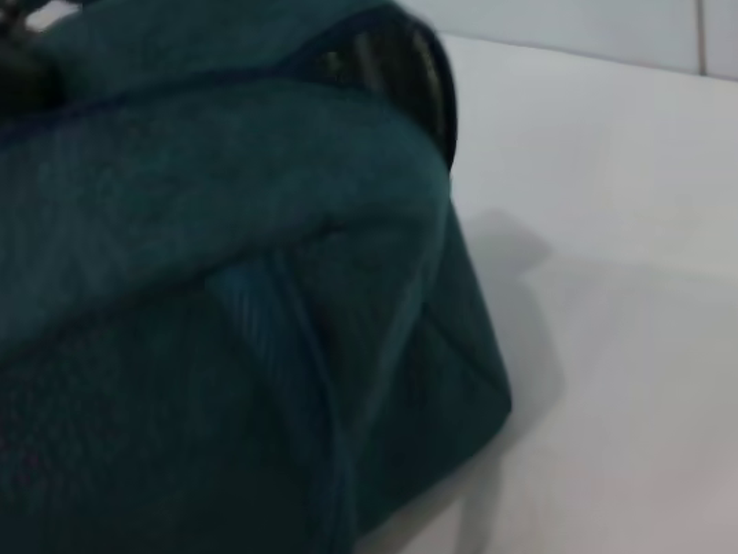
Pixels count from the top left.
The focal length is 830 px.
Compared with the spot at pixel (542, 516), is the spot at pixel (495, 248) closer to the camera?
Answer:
No
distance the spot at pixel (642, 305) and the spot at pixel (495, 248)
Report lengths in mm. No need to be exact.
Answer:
The actual distance between the spot at pixel (642, 305) and the spot at pixel (495, 248) is close to 81 millimetres.
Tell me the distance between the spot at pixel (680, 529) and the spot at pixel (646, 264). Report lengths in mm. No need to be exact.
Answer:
Straight-line distance, the spot at pixel (680, 529) to the spot at pixel (646, 264): 125 millimetres.
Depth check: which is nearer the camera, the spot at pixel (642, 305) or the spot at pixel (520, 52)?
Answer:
Between the spot at pixel (642, 305) and the spot at pixel (520, 52), the one closer to the camera is the spot at pixel (642, 305).
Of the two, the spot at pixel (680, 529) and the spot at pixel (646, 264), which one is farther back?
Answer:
Between the spot at pixel (680, 529) and the spot at pixel (646, 264), the greater distance from the camera belongs to the spot at pixel (646, 264).
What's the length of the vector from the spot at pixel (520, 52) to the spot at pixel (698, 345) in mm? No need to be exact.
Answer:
Between the spot at pixel (520, 52) and the spot at pixel (698, 345), the distance is 249 millimetres.
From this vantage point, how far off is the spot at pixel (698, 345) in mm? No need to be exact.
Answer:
In camera coordinates, the spot at pixel (698, 345) has a depth of 338 millimetres.
